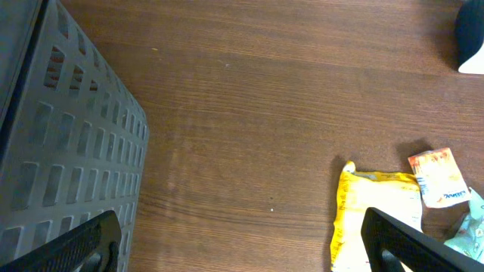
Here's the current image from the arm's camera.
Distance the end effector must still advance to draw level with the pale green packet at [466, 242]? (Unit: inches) Around 6.3 inches forward.
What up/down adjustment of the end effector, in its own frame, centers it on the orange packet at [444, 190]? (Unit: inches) In the gripper frame, the vertical correction needed to align with the orange packet at [444, 190] is 5.6 inches down.
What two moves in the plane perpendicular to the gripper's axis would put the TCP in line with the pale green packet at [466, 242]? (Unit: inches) Move the gripper 11.7 inches right and 7.8 inches down.
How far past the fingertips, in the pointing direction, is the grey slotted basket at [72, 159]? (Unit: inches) 3.6 inches.
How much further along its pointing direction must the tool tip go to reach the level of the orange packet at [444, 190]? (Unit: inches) Estimated 7.9 inches.
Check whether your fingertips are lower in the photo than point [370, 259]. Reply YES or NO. NO.
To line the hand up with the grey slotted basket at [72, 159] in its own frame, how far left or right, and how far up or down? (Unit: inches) Go 5.2 inches left and 1.1 inches down.
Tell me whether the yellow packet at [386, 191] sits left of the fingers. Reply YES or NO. NO
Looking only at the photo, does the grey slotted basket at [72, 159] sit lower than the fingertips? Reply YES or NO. NO.
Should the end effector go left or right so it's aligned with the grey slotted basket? Left, judging by the image.
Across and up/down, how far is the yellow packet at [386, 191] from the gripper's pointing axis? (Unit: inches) Aligning the claw with the yellow packet at [386, 191] in the gripper frame takes 7.9 inches right and 5.8 inches down.
